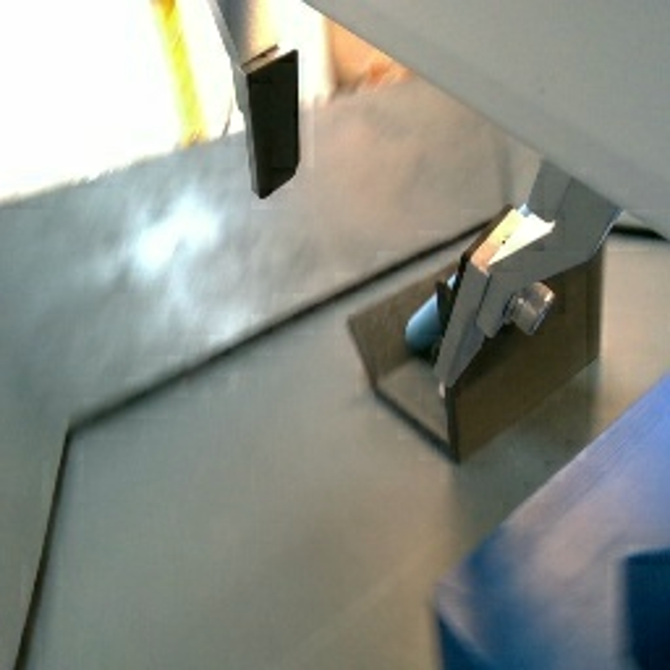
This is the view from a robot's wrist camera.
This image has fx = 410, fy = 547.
Is point x=205, y=509 located more distant from the camera compared to point x=307, y=401? Reply YES or NO.
=> NO
Distance of point x=406, y=142 from the lens, in inches?
=> 20.3
Nearer to camera: point x=126, y=166, or point x=289, y=647?
=> point x=289, y=647
Give me the depth of point x=226, y=608. I need it in inches.
=> 7.0
Looking at this photo, what's the depth of point x=208, y=98, in inches?
=> 21.4
If you measured straight from point x=406, y=142 to point x=307, y=401 with a ruler, what would you get, in inches?
=> 13.1
